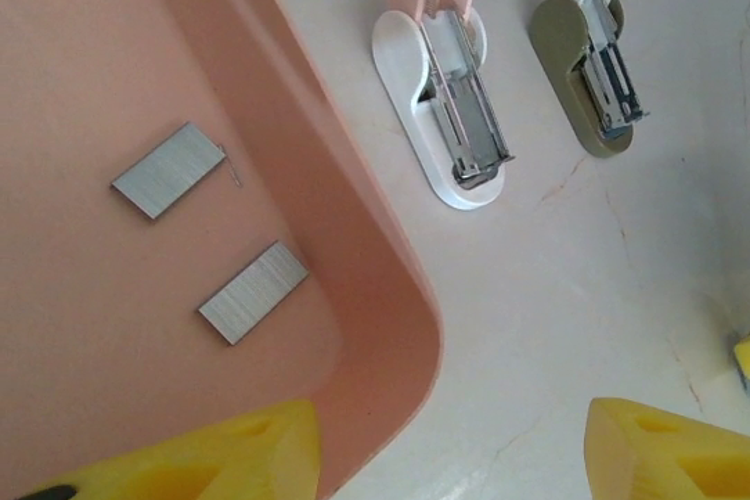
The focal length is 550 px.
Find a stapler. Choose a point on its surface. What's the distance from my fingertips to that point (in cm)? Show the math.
Where the fingertips would meet: pixel (452, 426), depth ≈ 9.4 cm
Stapler: pixel (429, 40), depth ≈ 16.4 cm
Ahead = object depth - fingertip depth = 16.4 - 9.4 = 7.0 cm
Right of the fingertips ≈ -0.6 cm
Down from the fingertips ≈ -9.0 cm
Straight-line distance = √(ahead² + right² + down²) = √(7.0² + (-0.6)² + (-9.0)²) = 11.4 cm
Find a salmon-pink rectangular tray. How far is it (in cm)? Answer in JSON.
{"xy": [143, 22], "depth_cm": 14.0}
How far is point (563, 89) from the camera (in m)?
0.215
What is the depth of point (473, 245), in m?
0.183
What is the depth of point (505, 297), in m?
0.186
